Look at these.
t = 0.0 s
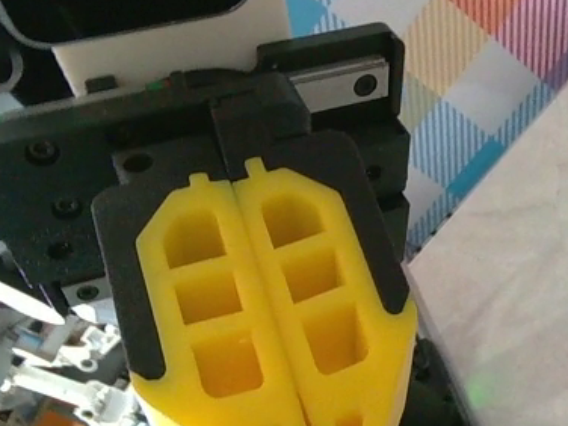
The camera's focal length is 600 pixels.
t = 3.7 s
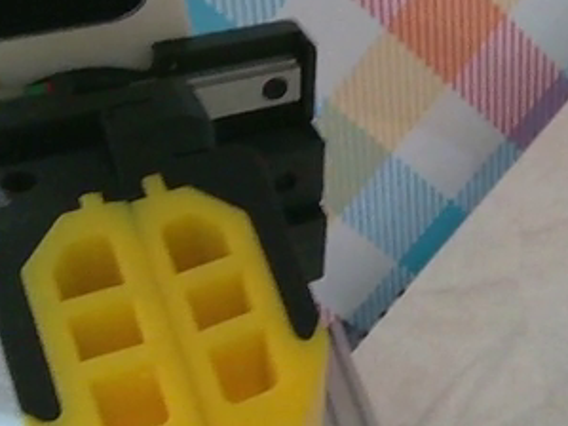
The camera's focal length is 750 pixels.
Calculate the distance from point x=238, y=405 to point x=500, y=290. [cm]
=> 51.5 cm
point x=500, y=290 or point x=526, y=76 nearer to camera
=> point x=500, y=290
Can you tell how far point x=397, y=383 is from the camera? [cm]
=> 64.0 cm
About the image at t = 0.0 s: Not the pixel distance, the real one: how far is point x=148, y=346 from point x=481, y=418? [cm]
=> 46.4 cm
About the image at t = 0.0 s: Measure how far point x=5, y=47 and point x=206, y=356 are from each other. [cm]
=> 17.2 cm
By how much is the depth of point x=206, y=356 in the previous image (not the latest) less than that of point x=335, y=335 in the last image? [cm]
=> 67.7 cm
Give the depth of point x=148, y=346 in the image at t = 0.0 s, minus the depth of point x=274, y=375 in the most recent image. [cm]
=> -2.5 cm
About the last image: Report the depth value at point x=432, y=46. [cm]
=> 72.6 cm
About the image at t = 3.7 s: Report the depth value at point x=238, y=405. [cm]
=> 11.8 cm
